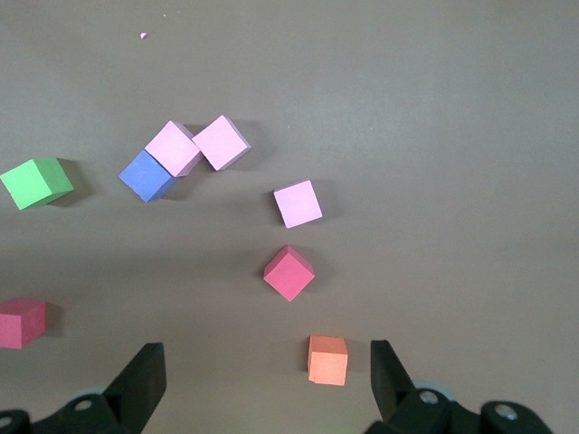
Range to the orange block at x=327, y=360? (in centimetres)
59.0 cm
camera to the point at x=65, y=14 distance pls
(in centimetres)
54.2 cm
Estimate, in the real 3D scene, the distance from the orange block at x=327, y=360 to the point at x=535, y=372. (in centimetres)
41.0 cm
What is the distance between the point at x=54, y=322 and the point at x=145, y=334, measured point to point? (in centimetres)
16.7 cm
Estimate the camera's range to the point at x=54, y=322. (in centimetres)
63.6 cm
